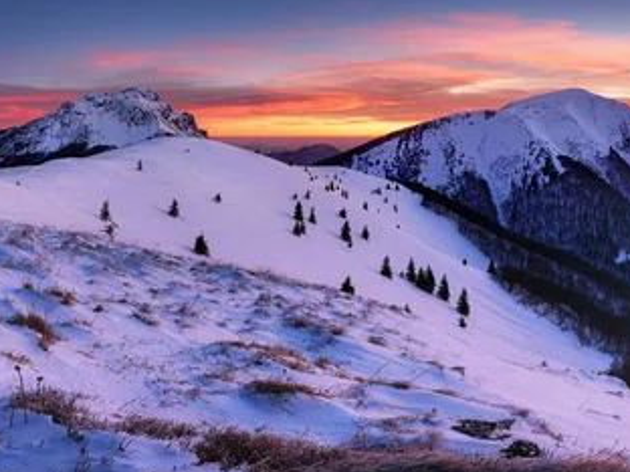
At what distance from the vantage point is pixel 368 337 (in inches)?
786

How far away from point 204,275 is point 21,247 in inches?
251

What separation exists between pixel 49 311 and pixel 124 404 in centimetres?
509

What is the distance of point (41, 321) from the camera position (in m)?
11.9

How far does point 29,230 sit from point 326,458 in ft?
63.5

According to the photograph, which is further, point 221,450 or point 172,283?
point 172,283

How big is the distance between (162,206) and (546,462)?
199 ft

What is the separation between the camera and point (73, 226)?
33855 millimetres

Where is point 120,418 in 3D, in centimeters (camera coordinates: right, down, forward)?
(-223, 211, 785)

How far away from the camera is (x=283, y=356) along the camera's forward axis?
46.2 ft

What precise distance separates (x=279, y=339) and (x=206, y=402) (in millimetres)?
7005

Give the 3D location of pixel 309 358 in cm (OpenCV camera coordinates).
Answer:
(-10, 283, 1544)

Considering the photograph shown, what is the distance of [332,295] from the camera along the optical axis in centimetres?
2828

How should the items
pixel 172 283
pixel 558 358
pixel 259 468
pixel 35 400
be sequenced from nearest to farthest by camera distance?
pixel 259 468 → pixel 35 400 → pixel 172 283 → pixel 558 358

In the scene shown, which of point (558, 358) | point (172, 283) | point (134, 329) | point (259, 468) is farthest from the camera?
point (558, 358)

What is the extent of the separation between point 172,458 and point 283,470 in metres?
0.97

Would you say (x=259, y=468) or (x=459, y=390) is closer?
(x=259, y=468)

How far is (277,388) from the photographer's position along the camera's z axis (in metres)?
10.5

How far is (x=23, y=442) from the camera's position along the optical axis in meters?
6.14

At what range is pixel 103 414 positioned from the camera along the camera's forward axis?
8054 mm

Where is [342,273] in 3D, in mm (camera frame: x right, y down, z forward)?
(2602, 3508, 62315)

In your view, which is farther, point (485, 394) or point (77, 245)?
point (77, 245)

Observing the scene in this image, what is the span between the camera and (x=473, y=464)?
6031mm
